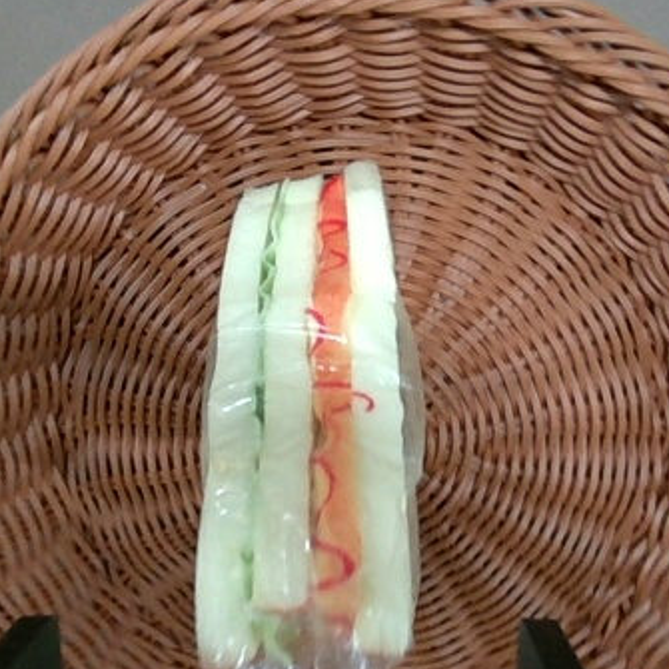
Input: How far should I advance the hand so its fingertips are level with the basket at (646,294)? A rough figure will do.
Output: about 12 centimetres
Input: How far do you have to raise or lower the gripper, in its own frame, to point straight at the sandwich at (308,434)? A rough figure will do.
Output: up 4 centimetres
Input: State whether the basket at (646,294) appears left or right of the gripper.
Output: right
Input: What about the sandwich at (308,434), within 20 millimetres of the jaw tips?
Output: no
